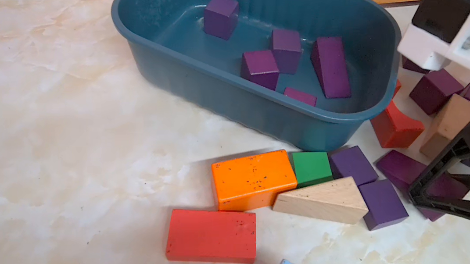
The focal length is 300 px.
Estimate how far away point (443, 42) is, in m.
0.174
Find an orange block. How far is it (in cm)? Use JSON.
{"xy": [250, 180], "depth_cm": 21.0}
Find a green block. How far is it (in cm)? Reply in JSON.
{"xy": [311, 164], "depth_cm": 24.0}
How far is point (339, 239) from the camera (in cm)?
22.2
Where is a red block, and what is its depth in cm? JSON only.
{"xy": [209, 235], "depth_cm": 20.0}
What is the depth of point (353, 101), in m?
0.298
